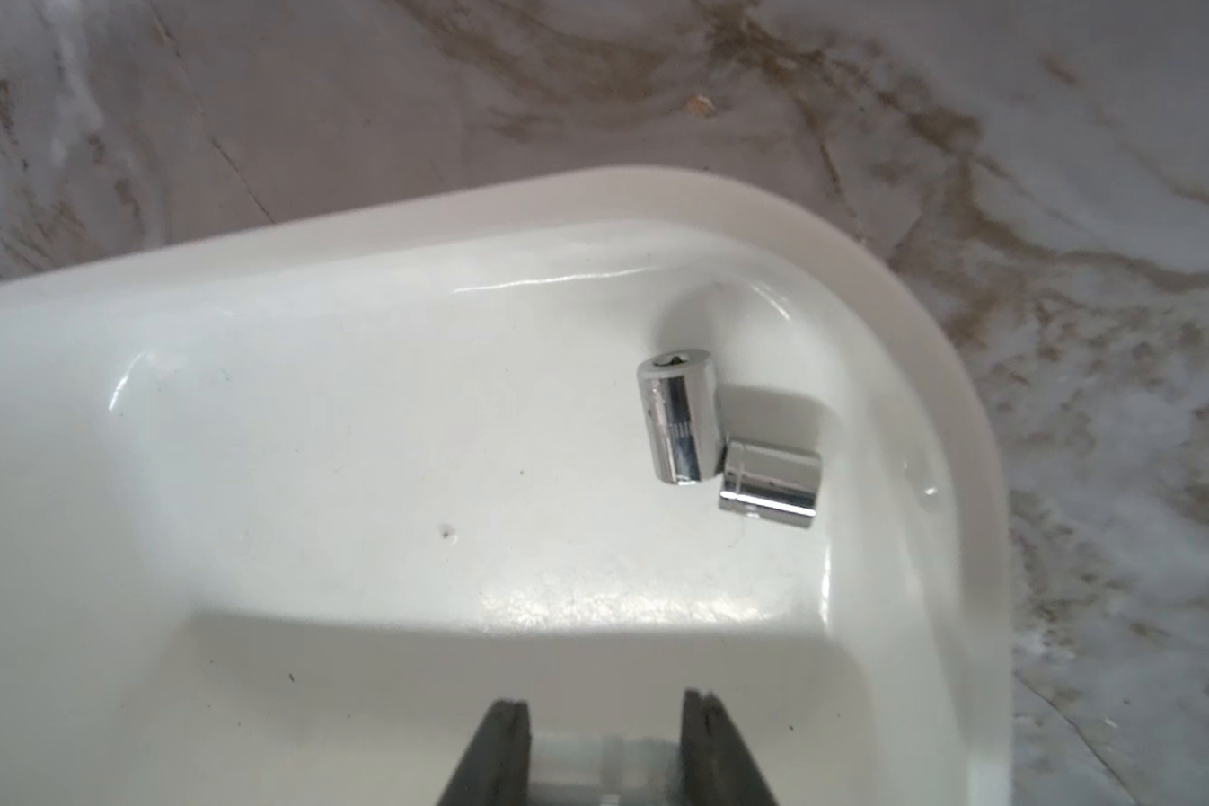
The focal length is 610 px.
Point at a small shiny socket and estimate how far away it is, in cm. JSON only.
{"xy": [773, 476], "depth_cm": 13.4}
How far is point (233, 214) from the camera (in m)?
0.167
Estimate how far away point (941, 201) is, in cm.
12.6
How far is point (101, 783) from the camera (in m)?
0.180
